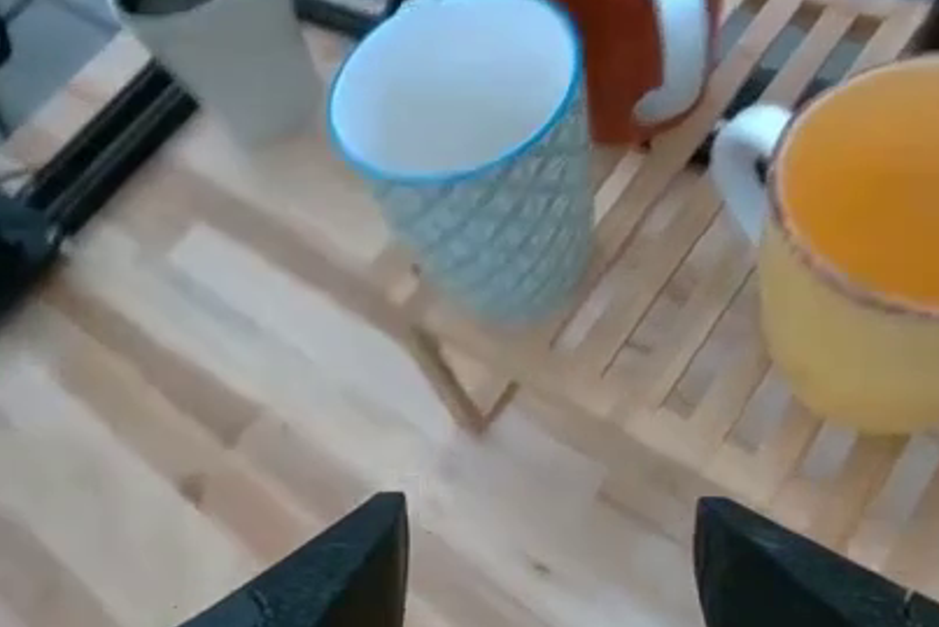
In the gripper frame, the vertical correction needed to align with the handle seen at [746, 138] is 4.9 cm up.
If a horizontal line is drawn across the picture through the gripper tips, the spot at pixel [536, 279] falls above it.
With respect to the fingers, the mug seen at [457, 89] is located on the left.
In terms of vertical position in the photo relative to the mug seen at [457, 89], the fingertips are further down.
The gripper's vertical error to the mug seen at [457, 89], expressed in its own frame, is 6.4 cm up.
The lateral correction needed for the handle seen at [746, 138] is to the right.
